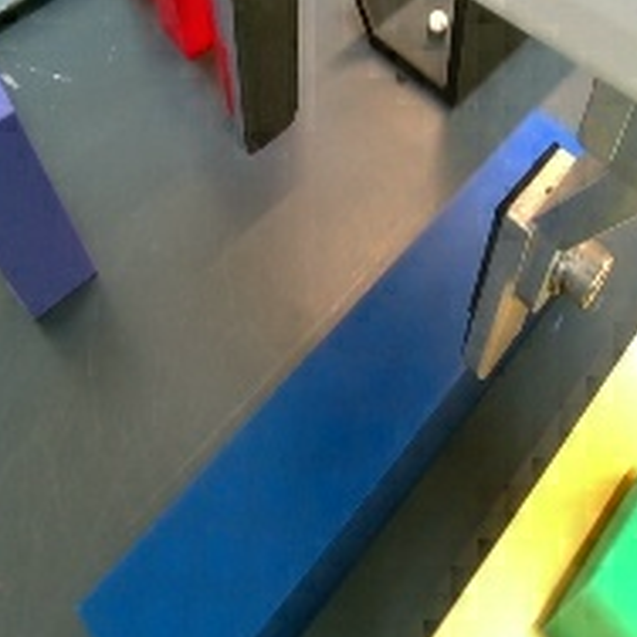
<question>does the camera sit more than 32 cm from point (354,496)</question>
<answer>no</answer>
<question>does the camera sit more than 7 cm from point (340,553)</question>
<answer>yes</answer>
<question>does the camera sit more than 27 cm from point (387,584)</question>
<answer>no</answer>
